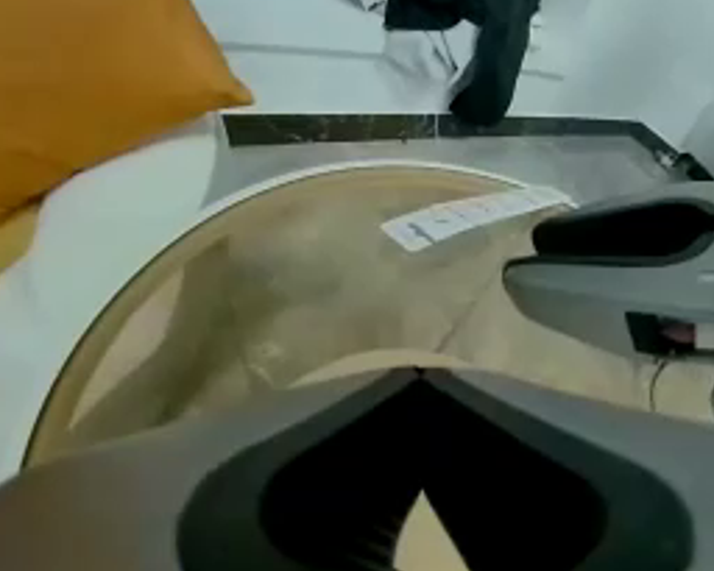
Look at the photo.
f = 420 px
### How far from the camera would you say the surface at <548, 149> is? Roughly is fine.
1.45 metres

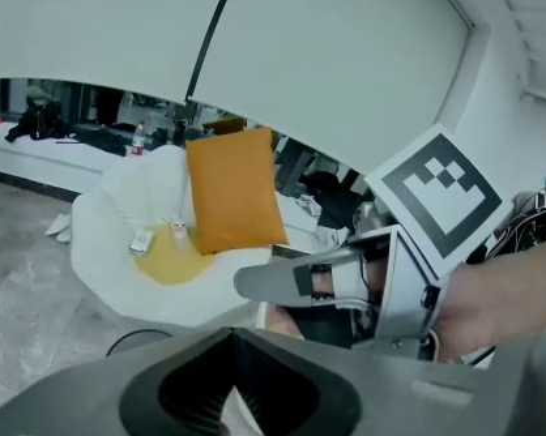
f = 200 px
### How far from the camera would you say the surface at <345, 214> is? Roughly is fine.
1.40 metres

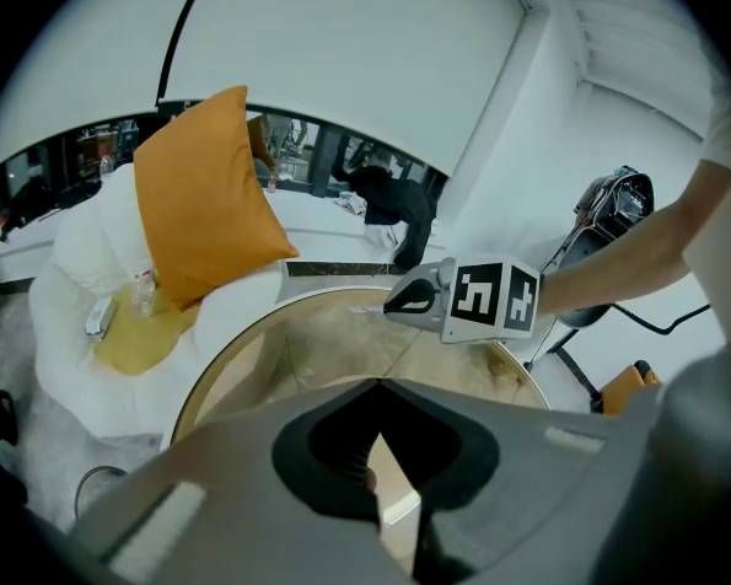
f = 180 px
### How far from the camera would you say the surface at <465, 144> is? Roughly is fine.
0.99 metres

